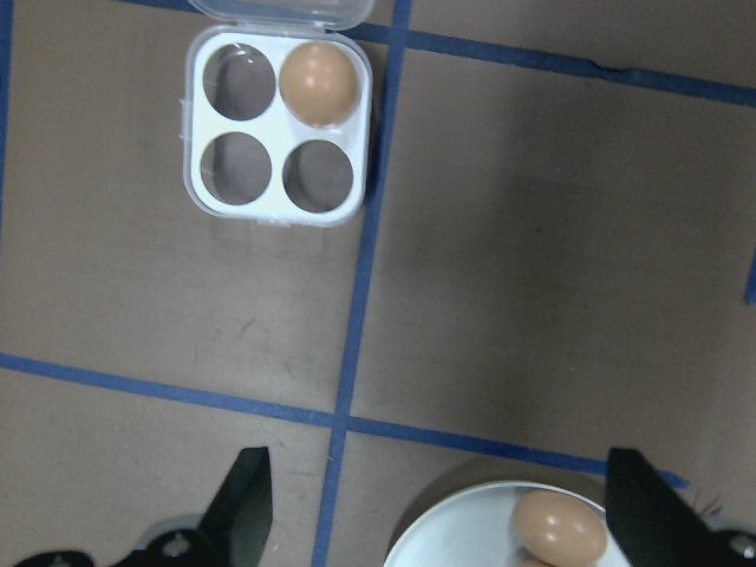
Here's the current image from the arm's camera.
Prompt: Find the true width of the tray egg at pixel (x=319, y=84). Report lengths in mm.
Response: 40mm

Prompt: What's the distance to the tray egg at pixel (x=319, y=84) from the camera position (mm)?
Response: 274mm

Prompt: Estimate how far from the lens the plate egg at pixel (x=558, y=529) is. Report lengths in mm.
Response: 324mm

